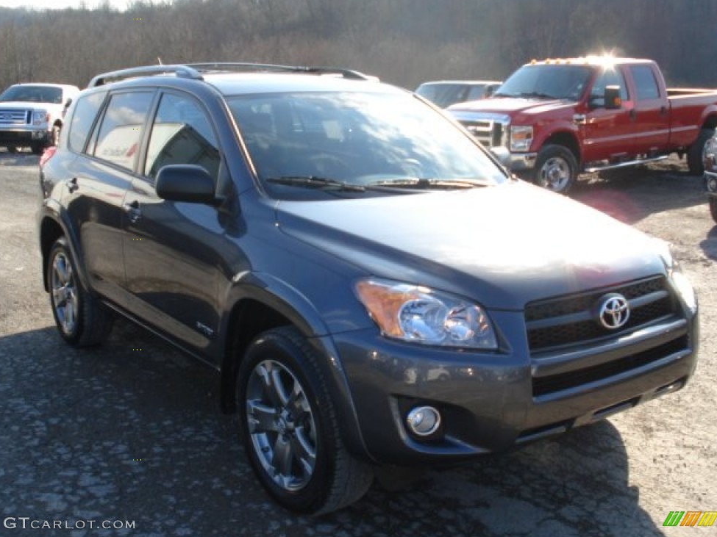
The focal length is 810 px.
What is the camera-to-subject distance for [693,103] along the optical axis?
1321 cm

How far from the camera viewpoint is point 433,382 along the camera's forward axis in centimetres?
281

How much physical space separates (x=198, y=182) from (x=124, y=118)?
151cm

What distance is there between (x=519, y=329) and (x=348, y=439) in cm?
74

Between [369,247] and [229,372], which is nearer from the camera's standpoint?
[369,247]

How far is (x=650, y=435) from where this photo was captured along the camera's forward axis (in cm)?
400

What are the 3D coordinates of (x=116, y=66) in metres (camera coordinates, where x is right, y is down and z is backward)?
(-15.13, -12.65, -50.38)

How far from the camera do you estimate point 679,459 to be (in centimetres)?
376

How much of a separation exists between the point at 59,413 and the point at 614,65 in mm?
10341

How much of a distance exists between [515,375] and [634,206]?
8.81m

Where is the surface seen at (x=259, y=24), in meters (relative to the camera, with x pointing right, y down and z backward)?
(-9.43, -23.36, -76.97)

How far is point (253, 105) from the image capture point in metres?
4.07

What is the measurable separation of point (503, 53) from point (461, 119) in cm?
4686

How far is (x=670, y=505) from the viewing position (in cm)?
335

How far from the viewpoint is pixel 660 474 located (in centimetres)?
362

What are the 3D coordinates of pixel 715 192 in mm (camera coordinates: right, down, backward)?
(3865, -819, -8687)

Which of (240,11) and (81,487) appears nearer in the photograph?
(81,487)

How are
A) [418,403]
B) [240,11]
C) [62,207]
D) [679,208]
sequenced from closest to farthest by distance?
1. [418,403]
2. [62,207]
3. [679,208]
4. [240,11]

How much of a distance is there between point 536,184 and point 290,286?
839cm

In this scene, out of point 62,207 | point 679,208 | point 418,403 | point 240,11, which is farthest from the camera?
point 240,11

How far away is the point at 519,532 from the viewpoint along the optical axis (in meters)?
3.15

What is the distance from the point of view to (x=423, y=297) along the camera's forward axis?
2.91 m

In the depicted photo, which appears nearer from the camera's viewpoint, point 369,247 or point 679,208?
point 369,247
